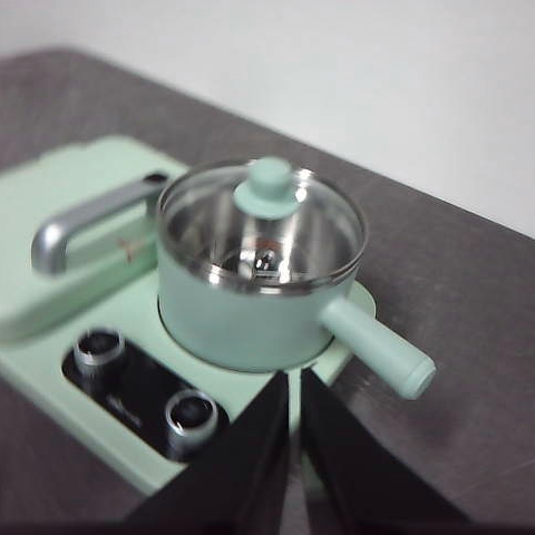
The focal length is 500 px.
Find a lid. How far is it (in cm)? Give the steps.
Location: (254, 225)
Endpoints: (157, 225), (365, 225)
Apparent size = 365 - 157 = 208 px
Real size ≈ 15.5 cm
Distance from the camera = focal length × real size / apparent size = 500 × 15.5 / 208 = 37.3 cm
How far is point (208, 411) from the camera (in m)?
0.324
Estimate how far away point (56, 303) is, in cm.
37.1
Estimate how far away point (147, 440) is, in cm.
32.2
